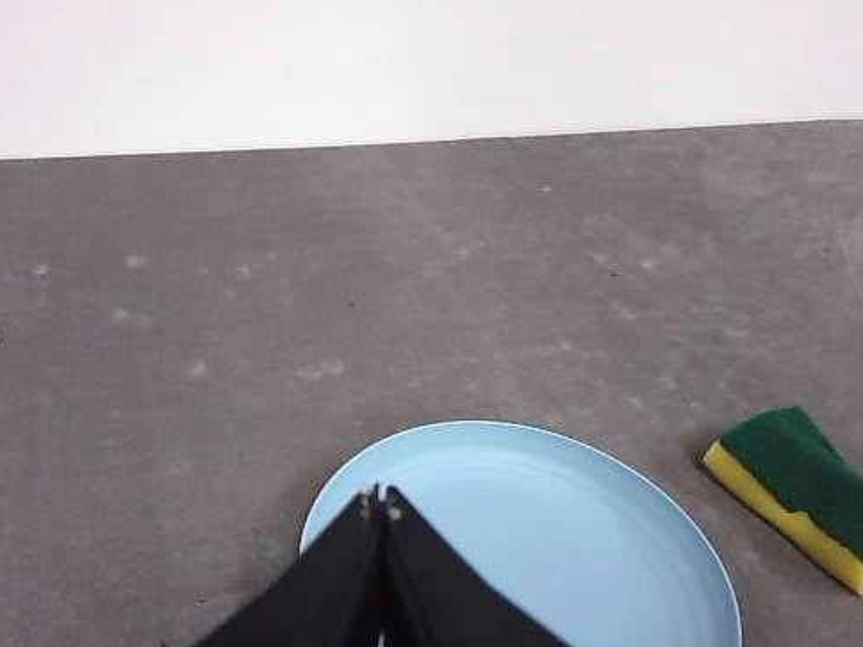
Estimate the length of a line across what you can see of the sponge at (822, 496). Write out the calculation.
Physical span ≈ 5.2 cm
Endpoints: (788, 539), (848, 464)
Span in the image = √((848 − 788)² + (539 − 464)²) = 96 px
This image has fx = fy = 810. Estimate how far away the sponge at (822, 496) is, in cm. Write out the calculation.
Distance from the camera = focal length × physical span ÷ span in the image = 810 × 5.2 ÷ 96 = 43.9 cm
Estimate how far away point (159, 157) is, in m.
0.771
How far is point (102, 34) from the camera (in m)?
0.698
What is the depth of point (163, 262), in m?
0.616
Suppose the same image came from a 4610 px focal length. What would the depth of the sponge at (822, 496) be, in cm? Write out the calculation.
Distance from the camera = focal length × physical span ÷ span in the image = 4610 × 5.2 ÷ 96 = 249.7 cm
